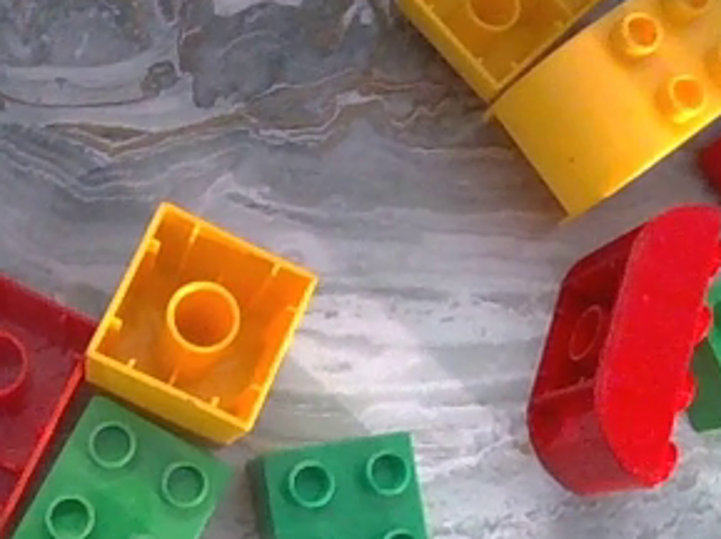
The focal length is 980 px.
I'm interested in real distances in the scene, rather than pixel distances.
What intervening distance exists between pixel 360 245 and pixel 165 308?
0.206 ft

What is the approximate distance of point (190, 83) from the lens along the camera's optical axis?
231 millimetres

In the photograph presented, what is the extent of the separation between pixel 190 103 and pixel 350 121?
38 millimetres

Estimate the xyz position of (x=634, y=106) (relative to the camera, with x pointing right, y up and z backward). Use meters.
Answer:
(0.057, 0.033, -0.216)

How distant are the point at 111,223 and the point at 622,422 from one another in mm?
117

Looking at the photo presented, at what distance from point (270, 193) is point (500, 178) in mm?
57

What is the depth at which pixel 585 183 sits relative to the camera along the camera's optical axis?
0.723ft

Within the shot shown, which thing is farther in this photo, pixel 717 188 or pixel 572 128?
pixel 717 188

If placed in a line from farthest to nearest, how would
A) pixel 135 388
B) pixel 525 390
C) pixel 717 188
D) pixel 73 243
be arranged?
pixel 717 188
pixel 525 390
pixel 73 243
pixel 135 388

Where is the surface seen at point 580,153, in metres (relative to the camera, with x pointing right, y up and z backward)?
(0.046, 0.024, -0.219)

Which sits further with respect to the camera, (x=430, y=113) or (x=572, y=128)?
(x=430, y=113)

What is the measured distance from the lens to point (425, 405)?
0.23m

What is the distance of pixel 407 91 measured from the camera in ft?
0.81

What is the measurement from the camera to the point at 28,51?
0.22m

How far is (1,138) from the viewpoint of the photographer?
21.5cm

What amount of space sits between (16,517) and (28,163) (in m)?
0.08

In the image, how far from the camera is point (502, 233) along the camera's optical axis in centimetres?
24.3

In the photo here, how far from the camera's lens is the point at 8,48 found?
0.22 meters

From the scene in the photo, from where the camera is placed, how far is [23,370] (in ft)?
0.59

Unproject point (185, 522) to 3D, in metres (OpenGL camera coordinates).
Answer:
(-0.034, -0.049, -0.184)

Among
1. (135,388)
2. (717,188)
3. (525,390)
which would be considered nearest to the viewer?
(135,388)

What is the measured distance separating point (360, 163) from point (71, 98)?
0.07 metres

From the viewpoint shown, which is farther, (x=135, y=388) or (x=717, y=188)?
(x=717, y=188)
